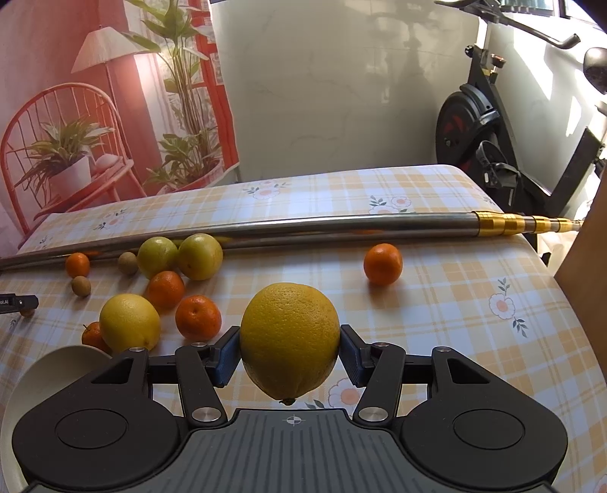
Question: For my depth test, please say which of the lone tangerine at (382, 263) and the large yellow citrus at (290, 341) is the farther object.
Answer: the lone tangerine

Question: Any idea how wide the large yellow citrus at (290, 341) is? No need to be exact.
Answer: 45 mm

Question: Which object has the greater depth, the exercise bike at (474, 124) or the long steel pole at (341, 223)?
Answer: the exercise bike

